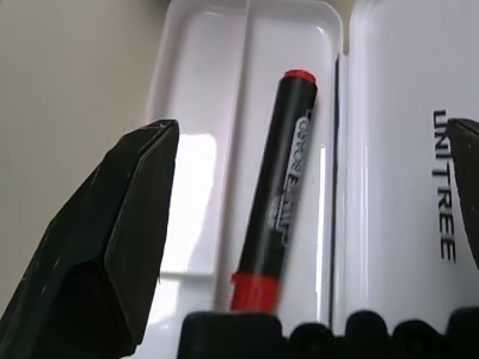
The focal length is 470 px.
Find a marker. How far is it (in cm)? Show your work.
Position in the image: (278, 184)
Opposite edges: (256, 188), (297, 197)
Size in the image = sqrt((297 - 256)**2 + (197 - 188)**2) = 42 px
True size ~ 1.7 cm
Depth = focal length * true size / size in the image = 470 * 1.7 / 42 = 19.0 cm
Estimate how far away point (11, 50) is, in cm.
22.1
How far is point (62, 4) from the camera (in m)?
0.233
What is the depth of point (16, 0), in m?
0.232
